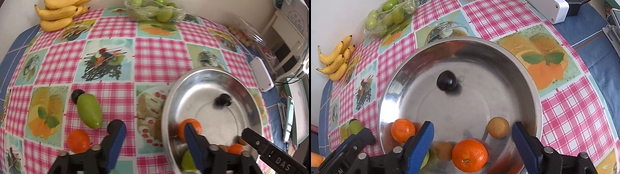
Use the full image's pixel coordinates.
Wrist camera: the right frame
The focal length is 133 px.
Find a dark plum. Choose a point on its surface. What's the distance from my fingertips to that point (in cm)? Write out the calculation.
Where the fingertips would meet: pixel (473, 124), depth ≈ 12.9 cm
Dark plum: pixel (446, 82), depth ≈ 17.5 cm
Ahead = object depth − fingertip depth = 17.5 − 12.9 = 4.6 cm
Right of the fingertips ≈ -3.4 cm
Down from the fingertips ≈ -4.3 cm
Total distance = √(ahead² + right² + down²) = √(4.6² + (-3.4)² + (-4.3)²) = 7.2 cm
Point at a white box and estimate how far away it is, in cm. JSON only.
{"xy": [545, 0], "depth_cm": 17.8}
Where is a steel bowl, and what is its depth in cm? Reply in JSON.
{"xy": [530, 86], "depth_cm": 13.5}
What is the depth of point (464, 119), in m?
0.17
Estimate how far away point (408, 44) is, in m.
0.26
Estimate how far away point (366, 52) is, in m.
0.32
